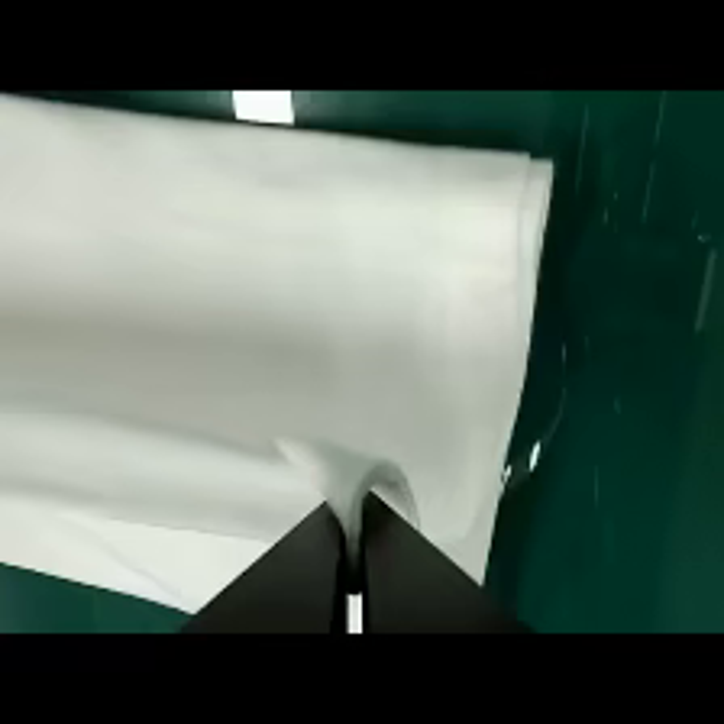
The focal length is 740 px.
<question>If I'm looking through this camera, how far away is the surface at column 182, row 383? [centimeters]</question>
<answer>26.8 cm</answer>
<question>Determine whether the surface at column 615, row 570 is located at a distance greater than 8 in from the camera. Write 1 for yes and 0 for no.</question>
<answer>1</answer>
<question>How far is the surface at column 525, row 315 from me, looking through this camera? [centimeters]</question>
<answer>23.4 cm</answer>
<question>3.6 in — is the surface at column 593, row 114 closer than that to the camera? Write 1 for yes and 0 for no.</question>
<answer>0</answer>
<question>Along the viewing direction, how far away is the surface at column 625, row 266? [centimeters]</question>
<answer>23.0 cm</answer>
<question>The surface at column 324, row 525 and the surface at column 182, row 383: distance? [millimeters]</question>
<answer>136 mm</answer>
